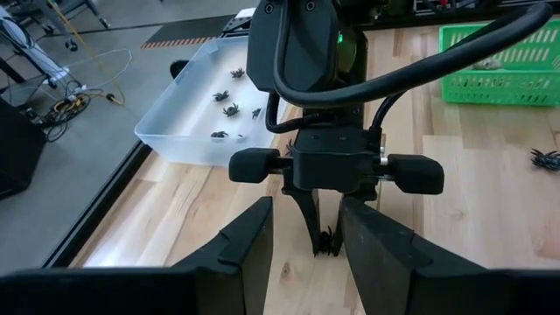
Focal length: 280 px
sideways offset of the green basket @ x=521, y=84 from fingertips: 26.3 cm to the right
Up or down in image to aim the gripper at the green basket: Up
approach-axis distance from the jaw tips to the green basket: 23.5 cm
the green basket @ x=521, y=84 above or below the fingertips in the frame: Above
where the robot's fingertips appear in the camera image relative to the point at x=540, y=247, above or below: Above
